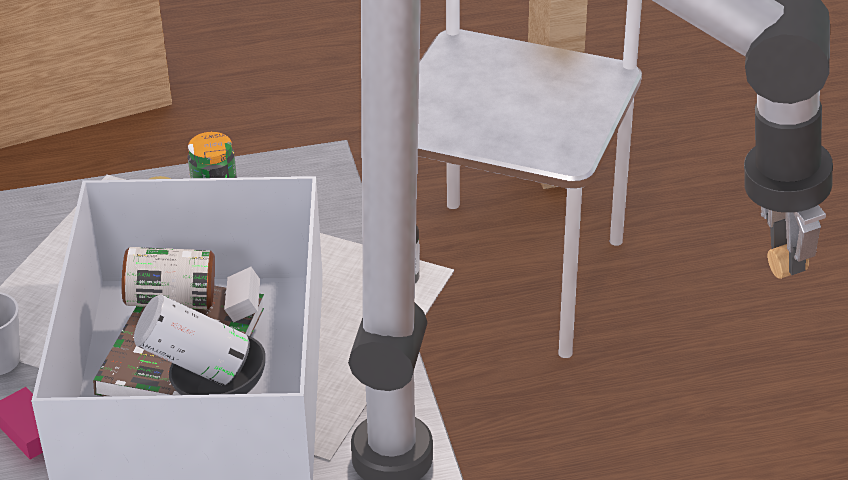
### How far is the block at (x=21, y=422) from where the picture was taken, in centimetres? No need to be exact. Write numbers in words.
two hundred five centimetres

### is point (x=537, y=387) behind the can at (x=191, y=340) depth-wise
yes

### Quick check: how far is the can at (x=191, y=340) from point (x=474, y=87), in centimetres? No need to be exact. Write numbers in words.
one hundred fifty-two centimetres

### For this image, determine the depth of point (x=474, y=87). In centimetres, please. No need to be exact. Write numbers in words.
three hundred thirty-seven centimetres

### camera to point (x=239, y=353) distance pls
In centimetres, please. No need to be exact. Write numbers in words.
one hundred ninety-eight centimetres

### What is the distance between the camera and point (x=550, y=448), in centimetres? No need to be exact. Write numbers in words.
three hundred twenty-four centimetres

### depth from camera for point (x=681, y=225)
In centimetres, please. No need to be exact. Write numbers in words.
three hundred seventy-six centimetres

